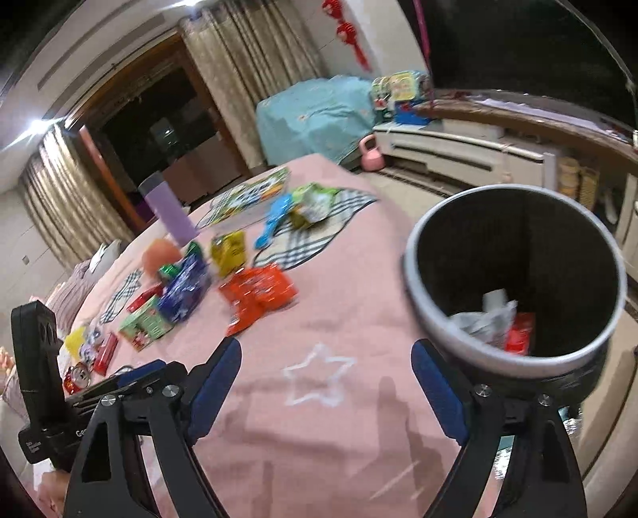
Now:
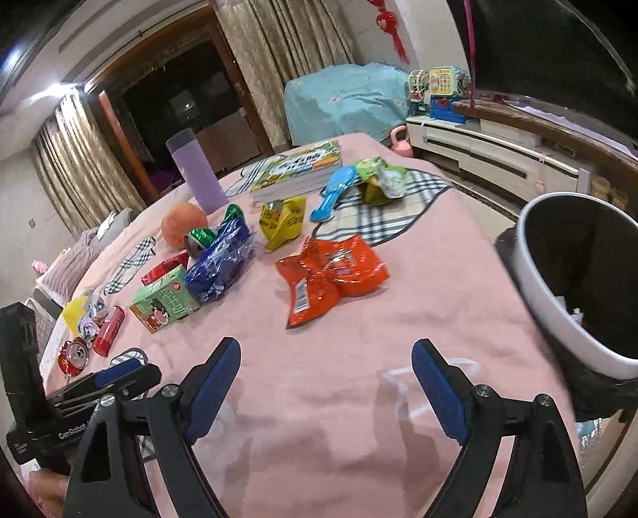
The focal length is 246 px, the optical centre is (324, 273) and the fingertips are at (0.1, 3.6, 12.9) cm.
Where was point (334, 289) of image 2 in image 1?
[257, 306]
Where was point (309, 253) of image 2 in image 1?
[237, 280]
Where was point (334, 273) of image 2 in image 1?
[256, 294]
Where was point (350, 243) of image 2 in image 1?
[269, 268]
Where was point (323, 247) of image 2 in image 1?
[248, 274]
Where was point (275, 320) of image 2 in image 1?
[219, 333]
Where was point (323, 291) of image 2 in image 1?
[246, 309]
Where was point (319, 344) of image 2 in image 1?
[245, 349]
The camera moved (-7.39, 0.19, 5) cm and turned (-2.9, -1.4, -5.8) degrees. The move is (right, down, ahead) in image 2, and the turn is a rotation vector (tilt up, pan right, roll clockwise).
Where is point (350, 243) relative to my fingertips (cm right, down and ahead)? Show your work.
Same point in image 1: (269, 268)
Lens distortion: small
Corrected for the turn = (269, 268) rotated by (2.9, 1.4, 5.8) degrees = (277, 250)
Parallax in x = 277 - 350 = -73 px
Pixels from centre = 277 - 324 = -47 px
Depth = (focal length · move right - pixels from centre · move ahead) / parallax = (246 · (-7.39) - (-47) · 5) / (-73) = (-1817.94 - (-235)) / (-73) = -1582.94 / (-73) = 21.7 cm
Right of the camera = (x - centre x) · depth / focal length = (350 - 324) · 21.7 / 246 = 2.3 cm
Down from the camera = (y - centre y) · depth / focal length = (243 - 273) · 21.7 / 246 = -2.6 cm
From the fingertips = (right, down, depth) - fingertips = (2.3, -2.6, 21.7) - (0.1, 3.6, 12.9) = (2.2, -6.2, 8.8) cm
Would closing now pinch that exact spot? no
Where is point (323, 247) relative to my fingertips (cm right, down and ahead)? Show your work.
Same point in image 1: (248, 274)
Lens distortion: small
Corrected for the turn = (248, 274) rotated by (2.9, 1.4, 5.8) degrees = (255, 254)
Parallax in x = 255 - 323 = -68 px
Pixels from centre = 255 - 324 = -69 px
Depth = (focal length · move right - pixels from centre · move ahead) / parallax = (246 · (-7.39) - (-69) · 5) / (-68) = (-1817.94 - (-345)) / (-68) = -1472.94 / (-68) = 21.7 cm
Right of the camera = (x - centre x) · depth / focal length = (323 - 324) · 21.7 / 246 = -0.1 cm
Down from the camera = (y - centre y) · depth / focal length = (247 - 273) · 21.7 / 246 = -2.3 cm
From the fingertips = (right, down, depth) - fingertips = (-0.1, -2.3, 21.7) - (0.1, 3.6, 12.9) = (-0.2, -5.9, 8.8) cm
Would closing now pinch that exact spot? no
